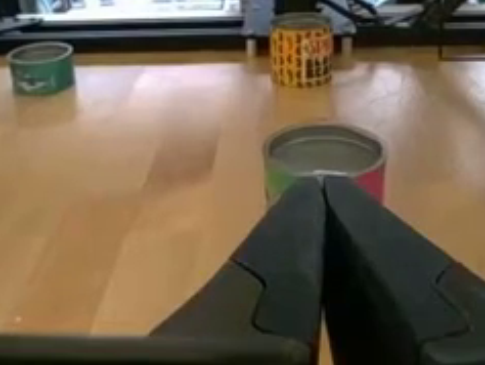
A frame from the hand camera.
Not the length, the width: how wide is the orange-sided can at (x=299, y=29)? Reply in plain English.
The real-world width of the orange-sided can at (x=299, y=29) is close to 6.0 cm.
How far from the camera would you say the orange-sided can at (x=299, y=29) is? Reply in plain English.
In this image, the depth of the orange-sided can at (x=299, y=29) is roughly 63.8 cm.
